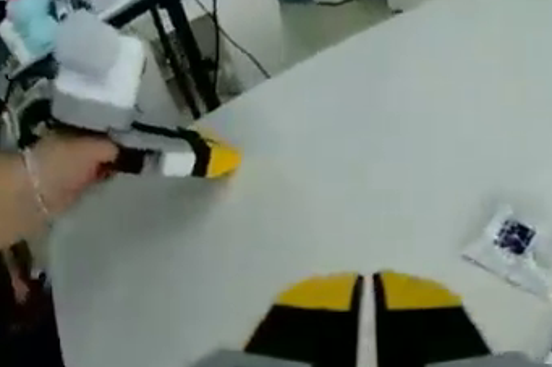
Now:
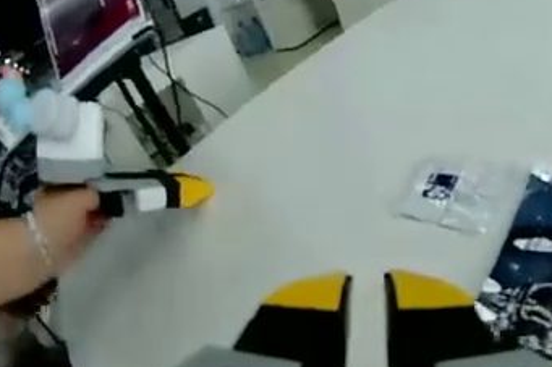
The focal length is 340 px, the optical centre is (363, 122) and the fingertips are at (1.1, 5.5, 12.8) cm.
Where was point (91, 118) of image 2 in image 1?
[130, 61]
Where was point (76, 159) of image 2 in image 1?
[102, 102]
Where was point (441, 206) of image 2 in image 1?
[512, 259]
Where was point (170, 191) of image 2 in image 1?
[199, 158]
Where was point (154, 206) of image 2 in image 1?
[179, 172]
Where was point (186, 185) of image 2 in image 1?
[217, 153]
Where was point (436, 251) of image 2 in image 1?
[501, 308]
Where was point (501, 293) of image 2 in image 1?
out of view
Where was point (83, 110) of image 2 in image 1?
[123, 50]
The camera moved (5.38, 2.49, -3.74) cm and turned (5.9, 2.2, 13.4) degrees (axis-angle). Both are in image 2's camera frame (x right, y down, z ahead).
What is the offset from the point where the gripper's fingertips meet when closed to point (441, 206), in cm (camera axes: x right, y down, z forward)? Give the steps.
Match in image 1: (512, 259)
Lens distortion: too large to triangulate
Estimated depth ≈ 21.7 cm
Right of the camera ≈ 5.1 cm
Down from the camera ≈ 5.6 cm
Offset = (right, down, depth) − fingertips = (5.1, 5.6, 21.7) − (1.1, 5.5, 12.8) = (4.0, 0.1, 8.9) cm
Would closing now pinch that exact spot? no
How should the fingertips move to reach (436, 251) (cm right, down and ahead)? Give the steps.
Match in image 1: (501, 308)
Lens distortion: too large to triangulate
Estimated depth ≈ 18.8 cm
Right of the camera ≈ 4.3 cm
Down from the camera ≈ 7.6 cm
Offset = (right, down, depth) − fingertips = (4.3, 7.6, 18.8) − (1.1, 5.5, 12.8) = (3.2, 2.1, 6.0) cm
Would closing now pinch that exact spot? no
